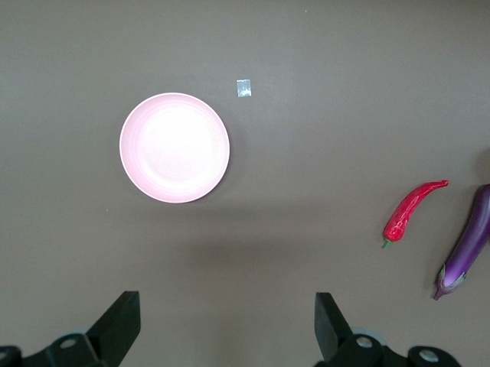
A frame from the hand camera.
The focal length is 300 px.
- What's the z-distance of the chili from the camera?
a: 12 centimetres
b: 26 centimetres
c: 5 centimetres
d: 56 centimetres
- d: 56 centimetres
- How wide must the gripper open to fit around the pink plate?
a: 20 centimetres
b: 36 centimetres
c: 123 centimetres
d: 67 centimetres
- a: 20 centimetres
